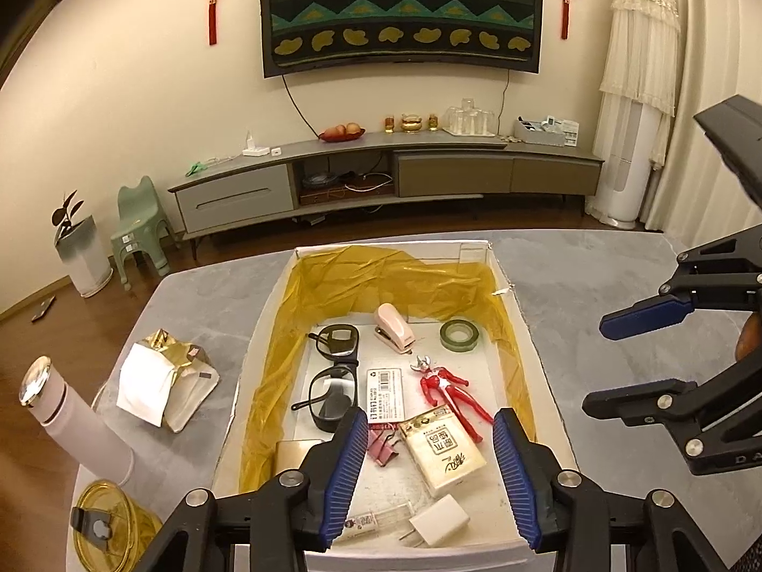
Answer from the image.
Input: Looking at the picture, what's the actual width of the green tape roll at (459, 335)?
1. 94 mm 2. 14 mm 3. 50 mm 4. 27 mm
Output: 3
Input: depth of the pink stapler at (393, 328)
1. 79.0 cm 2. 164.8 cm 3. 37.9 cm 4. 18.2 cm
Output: 3
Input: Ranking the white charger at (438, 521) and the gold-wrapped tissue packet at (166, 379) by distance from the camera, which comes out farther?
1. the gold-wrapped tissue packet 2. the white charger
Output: 1
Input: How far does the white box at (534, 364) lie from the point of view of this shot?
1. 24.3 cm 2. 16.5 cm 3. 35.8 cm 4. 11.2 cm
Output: 1
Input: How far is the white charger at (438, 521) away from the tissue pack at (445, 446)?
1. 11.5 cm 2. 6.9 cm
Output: 2
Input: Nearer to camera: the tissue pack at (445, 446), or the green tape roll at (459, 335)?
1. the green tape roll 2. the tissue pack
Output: 2
